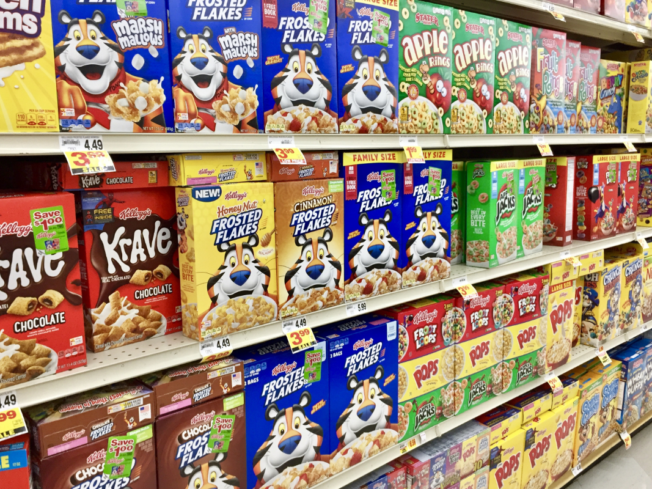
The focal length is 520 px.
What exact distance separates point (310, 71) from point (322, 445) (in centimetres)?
110

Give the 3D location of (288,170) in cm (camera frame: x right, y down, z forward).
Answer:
(-10, -20, 143)

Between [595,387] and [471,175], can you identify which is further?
[595,387]

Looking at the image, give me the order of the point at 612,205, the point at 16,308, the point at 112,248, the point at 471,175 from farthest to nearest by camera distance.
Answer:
the point at 612,205 → the point at 471,175 → the point at 112,248 → the point at 16,308

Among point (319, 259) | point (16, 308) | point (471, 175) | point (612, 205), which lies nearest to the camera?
point (16, 308)

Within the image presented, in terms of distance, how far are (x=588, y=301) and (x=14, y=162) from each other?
99.4 inches

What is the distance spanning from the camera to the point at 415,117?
5.61 ft

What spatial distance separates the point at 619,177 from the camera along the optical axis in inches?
103

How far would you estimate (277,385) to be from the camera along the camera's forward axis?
1443mm

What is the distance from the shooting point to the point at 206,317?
4.28ft

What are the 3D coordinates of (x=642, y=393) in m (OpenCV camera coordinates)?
(1.87, 0.88, 3.03)

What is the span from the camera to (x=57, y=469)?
109 cm

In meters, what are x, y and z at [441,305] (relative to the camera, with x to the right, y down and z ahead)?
(0.41, 0.22, 1.86)

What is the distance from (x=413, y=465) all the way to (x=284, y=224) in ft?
3.35

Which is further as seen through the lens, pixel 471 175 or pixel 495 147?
pixel 495 147

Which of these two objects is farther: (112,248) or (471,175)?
(471,175)

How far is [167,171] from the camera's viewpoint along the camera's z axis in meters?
1.28

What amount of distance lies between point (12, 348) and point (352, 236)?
92 cm

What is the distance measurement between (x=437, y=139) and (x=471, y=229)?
0.47 metres

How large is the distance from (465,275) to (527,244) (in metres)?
0.45

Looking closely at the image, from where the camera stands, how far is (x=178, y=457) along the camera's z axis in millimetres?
1270

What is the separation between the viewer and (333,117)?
1.48 m

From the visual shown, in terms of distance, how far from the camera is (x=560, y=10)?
82.8 inches
